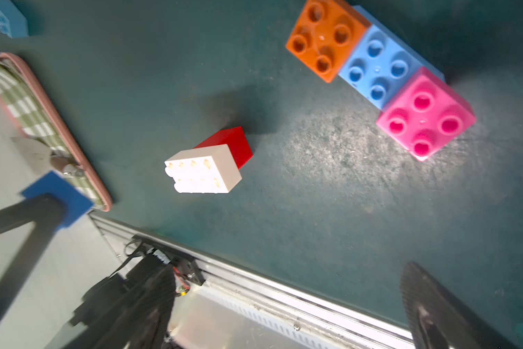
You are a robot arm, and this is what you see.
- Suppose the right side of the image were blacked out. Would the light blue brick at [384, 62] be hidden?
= yes
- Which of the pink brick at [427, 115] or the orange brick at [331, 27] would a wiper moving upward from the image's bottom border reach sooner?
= the pink brick
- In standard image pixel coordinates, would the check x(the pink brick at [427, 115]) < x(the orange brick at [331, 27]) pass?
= no
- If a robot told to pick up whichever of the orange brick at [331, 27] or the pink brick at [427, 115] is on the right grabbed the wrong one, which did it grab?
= the orange brick
